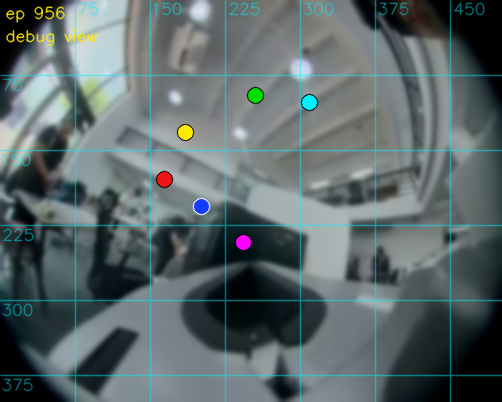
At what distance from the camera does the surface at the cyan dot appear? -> 348cm
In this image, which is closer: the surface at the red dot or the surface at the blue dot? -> the surface at the red dot
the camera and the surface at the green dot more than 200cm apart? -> yes
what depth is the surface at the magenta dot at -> 32cm
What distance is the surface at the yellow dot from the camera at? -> 441cm
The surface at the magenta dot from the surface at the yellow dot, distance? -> 591cm
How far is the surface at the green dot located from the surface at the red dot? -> 477cm
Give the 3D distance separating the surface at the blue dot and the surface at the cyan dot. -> 669cm
